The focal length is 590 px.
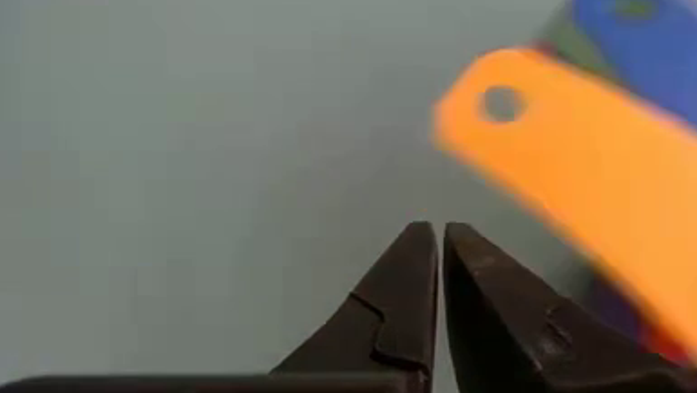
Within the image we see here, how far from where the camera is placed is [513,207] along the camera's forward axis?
0.593 feet

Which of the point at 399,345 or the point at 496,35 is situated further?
the point at 496,35

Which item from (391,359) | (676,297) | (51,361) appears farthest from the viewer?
(51,361)

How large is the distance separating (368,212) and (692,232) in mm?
94

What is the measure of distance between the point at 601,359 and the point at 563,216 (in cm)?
5.1

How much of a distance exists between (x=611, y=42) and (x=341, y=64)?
0.285 ft

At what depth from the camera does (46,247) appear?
17.4 centimetres

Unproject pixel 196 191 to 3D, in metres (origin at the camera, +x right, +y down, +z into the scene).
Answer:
(-0.044, -0.002, 0.178)

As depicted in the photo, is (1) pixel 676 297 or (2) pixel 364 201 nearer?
(1) pixel 676 297

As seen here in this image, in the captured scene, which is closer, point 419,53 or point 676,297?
point 676,297

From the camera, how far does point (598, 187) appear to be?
10.7 cm

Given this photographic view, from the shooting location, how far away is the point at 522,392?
63mm

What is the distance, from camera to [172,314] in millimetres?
173

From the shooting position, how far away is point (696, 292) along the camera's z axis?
10.3cm

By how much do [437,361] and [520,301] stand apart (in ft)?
0.344

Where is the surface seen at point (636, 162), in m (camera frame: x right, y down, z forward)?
(0.055, -0.007, 0.108)

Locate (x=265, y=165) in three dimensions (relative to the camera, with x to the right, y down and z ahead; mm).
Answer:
(-25, -10, 180)

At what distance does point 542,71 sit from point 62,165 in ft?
0.452

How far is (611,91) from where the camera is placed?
11.4 cm

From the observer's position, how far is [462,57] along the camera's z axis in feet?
0.616

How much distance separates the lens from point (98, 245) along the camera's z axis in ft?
0.573

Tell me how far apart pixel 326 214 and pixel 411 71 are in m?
0.053

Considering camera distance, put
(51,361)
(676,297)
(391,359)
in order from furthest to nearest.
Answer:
(51,361), (676,297), (391,359)
